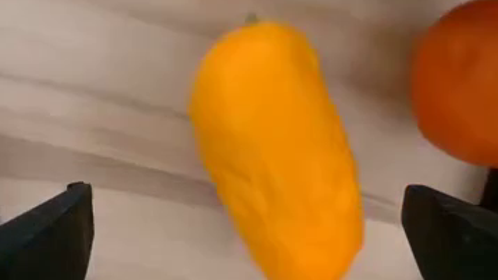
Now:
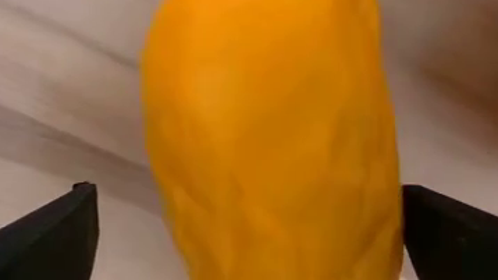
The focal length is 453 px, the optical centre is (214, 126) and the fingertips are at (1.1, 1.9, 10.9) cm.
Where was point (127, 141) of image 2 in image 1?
[169, 160]
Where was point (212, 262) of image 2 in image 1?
[253, 211]
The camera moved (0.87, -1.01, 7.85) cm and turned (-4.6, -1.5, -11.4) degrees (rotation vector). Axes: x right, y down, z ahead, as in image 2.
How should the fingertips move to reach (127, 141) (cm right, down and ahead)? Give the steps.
Match in image 1: (169, 160)
Lens distortion: small
Corrected for the turn = (169, 160) rotated by (4.6, 1.5, 11.4) degrees = (179, 115)
Disparity in x = 179 − 127 = 52 px
Pixels from centre = 179 − 214 = -35 px
Depth = (focal length × move right − pixels from centre × move ahead) / disparity = (453 × 0.87 − (-35) × 7.85) / 52 = (394.11 − (-274.75)) / 52 = 668.86 / 52 = 12.9 cm
Right of the camera = (x − centre x) × depth / focal length = (127 − 214) × 12.9 / 453 = -2.5 cm
Down from the camera = (y − centre y) × depth / focal length = (141 − 126) × 12.9 / 453 = 0.4 cm
From the fingertips = (right, down, depth) − fingertips = (-2.5, 0.4, 12.9) − (1.1, 1.9, 10.9) = (-3.6, -1.5, 2.0) cm
Between the fingers? no
